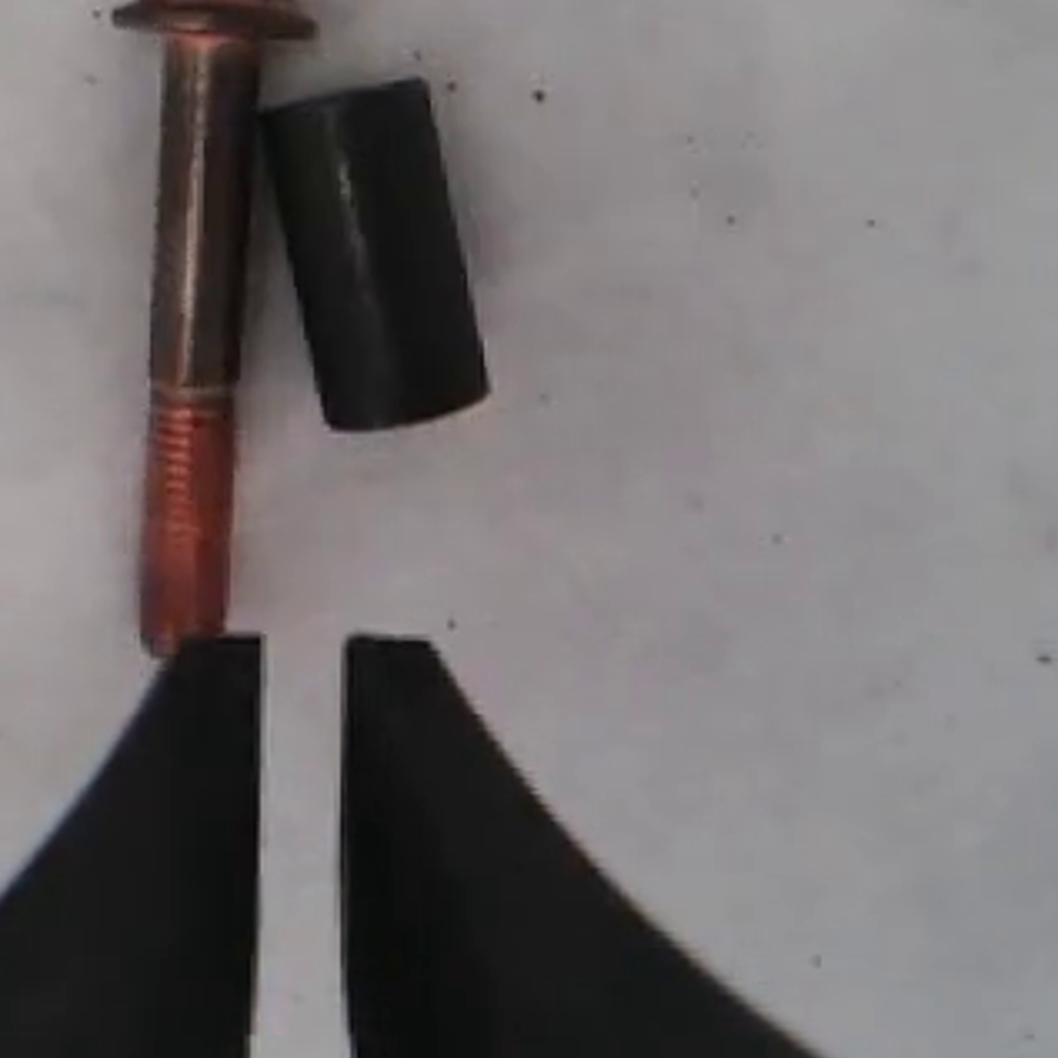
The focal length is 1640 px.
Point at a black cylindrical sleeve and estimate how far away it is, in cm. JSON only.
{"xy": [378, 255], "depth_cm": 15.9}
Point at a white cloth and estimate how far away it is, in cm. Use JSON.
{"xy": [956, 599], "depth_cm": 18.7}
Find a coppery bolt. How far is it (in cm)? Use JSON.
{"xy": [195, 345], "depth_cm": 16.4}
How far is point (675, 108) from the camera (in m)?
0.179
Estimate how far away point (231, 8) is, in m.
0.157
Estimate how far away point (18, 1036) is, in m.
0.069
